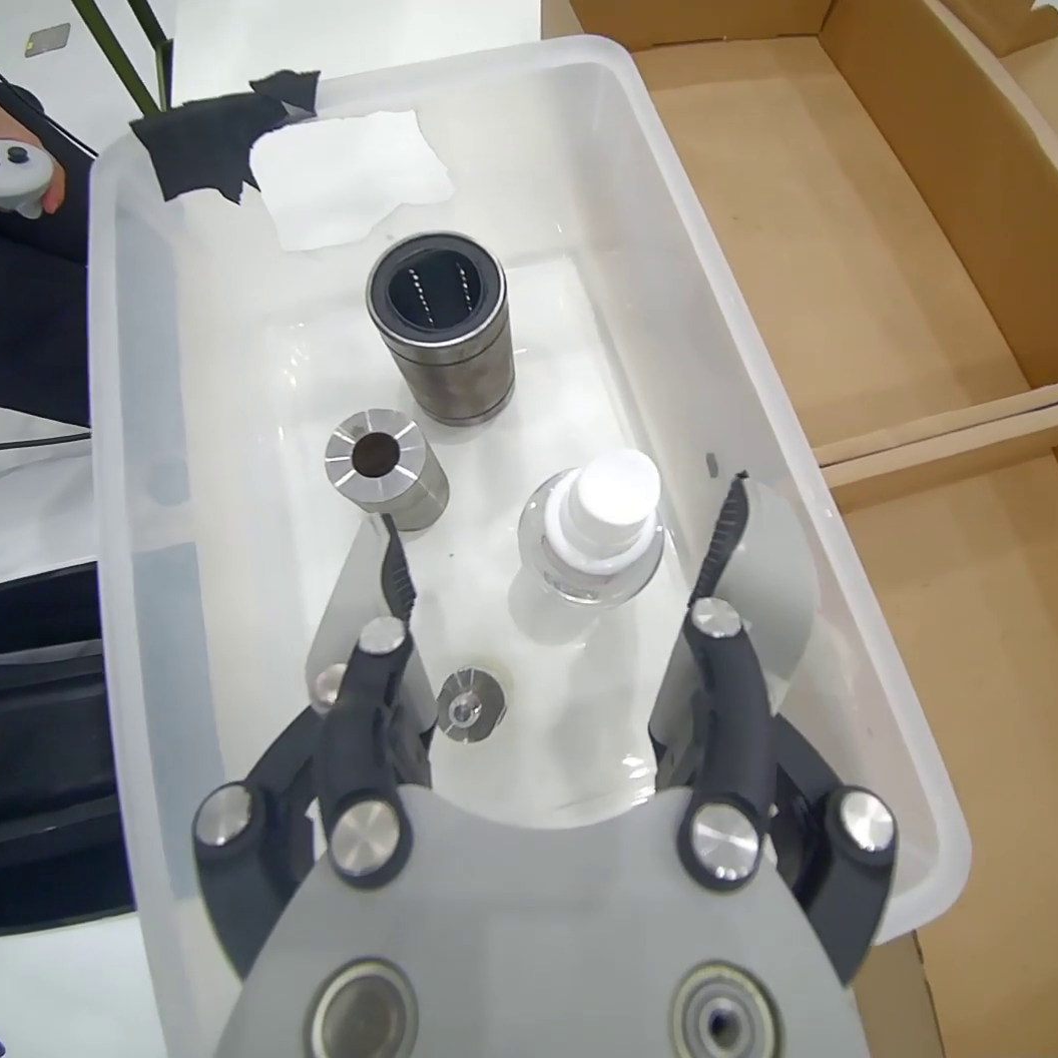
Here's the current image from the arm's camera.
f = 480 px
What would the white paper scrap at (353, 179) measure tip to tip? ~71 mm
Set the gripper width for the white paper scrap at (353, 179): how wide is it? ~47 mm
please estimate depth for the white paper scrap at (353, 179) ~189 mm
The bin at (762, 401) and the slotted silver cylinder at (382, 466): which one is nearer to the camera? the bin
